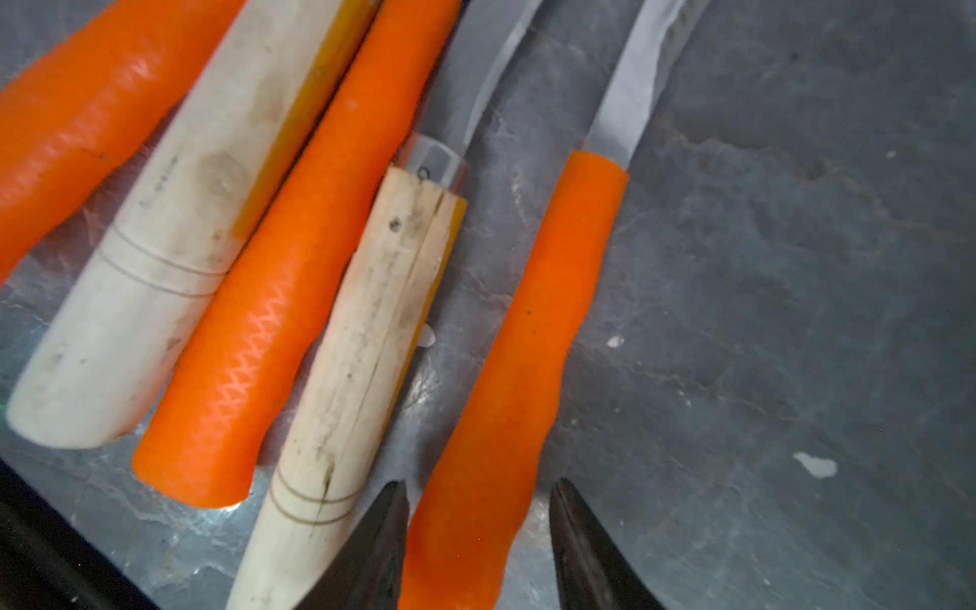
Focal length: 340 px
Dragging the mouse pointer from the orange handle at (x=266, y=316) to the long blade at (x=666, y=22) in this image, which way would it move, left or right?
Right
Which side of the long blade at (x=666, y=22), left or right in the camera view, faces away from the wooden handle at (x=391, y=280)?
Right
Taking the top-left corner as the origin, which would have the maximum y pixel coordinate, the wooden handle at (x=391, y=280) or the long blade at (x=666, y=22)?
The wooden handle
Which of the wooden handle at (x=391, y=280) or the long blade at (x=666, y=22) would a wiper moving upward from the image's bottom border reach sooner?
The wooden handle
